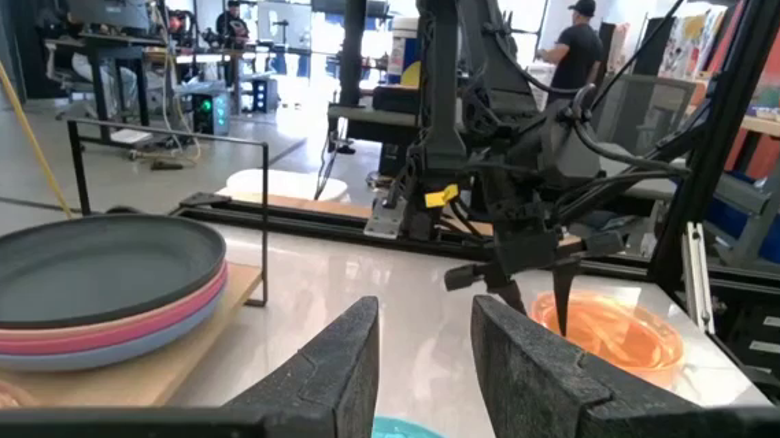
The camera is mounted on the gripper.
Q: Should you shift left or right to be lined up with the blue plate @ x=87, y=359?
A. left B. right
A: A. left
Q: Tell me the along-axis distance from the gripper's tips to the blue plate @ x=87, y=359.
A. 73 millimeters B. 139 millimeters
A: B. 139 millimeters
